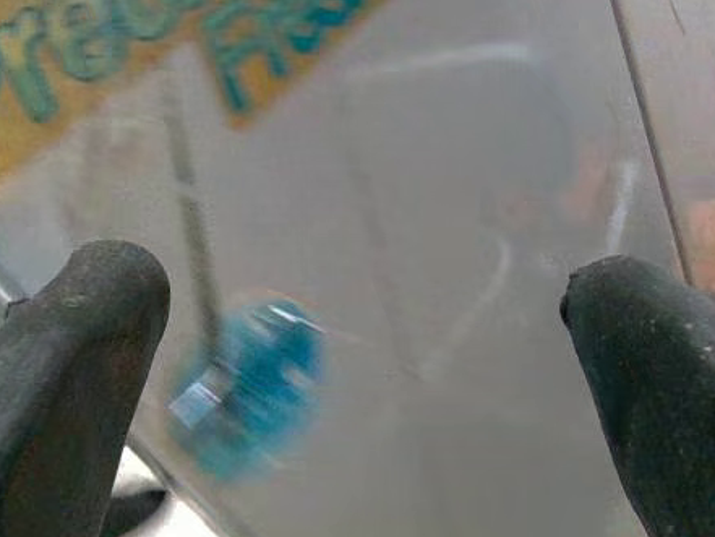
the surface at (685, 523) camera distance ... 2.9 inches.
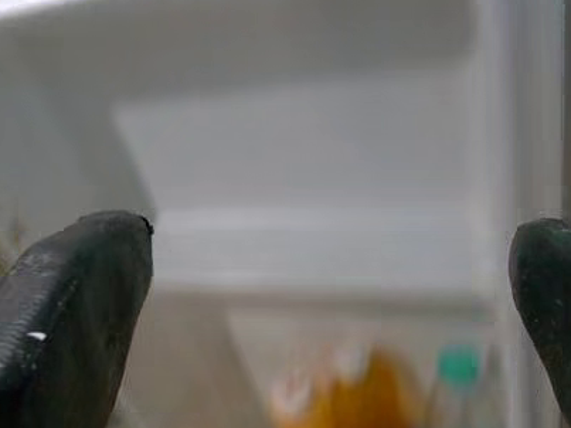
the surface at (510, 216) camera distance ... 11.5 inches.
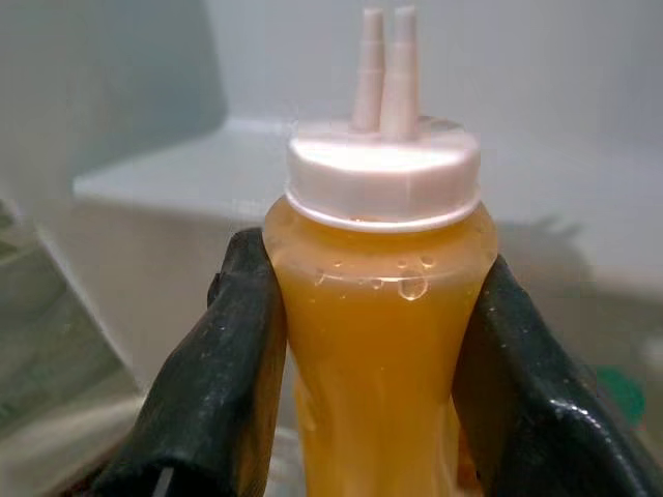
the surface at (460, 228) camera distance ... 2.7 inches.
